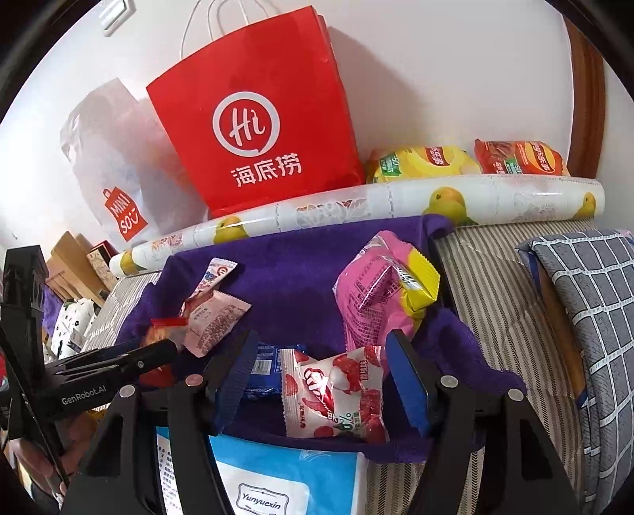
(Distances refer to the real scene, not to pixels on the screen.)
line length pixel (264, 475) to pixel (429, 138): 17.3 inches
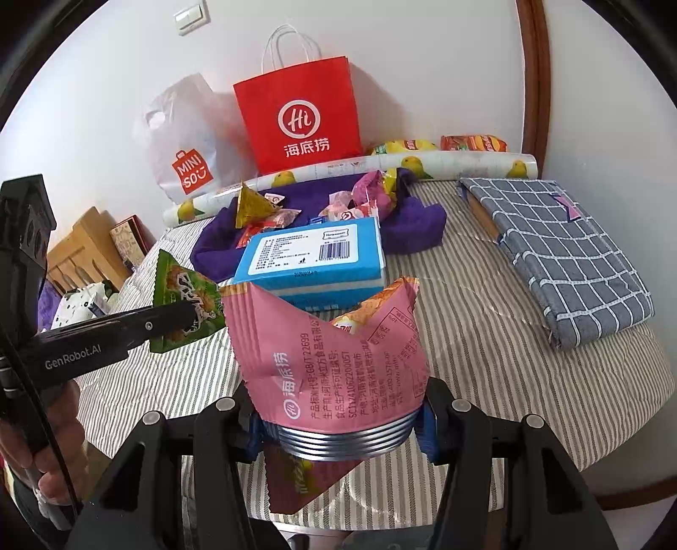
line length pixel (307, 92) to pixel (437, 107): 12.5 inches
